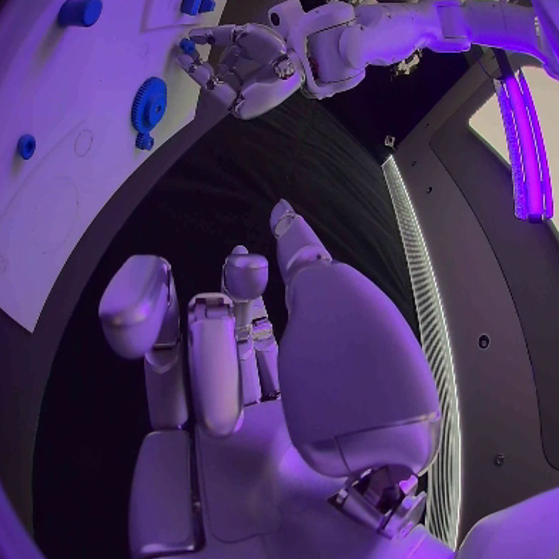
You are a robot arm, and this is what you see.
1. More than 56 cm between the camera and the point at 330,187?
Yep
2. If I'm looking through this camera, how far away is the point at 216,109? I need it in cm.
Around 39.1 cm
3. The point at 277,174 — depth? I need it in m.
Around 1.039 m
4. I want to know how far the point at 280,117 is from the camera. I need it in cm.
Around 132.3 cm
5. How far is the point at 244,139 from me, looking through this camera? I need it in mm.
Around 993 mm
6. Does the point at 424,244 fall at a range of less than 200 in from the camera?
Yep
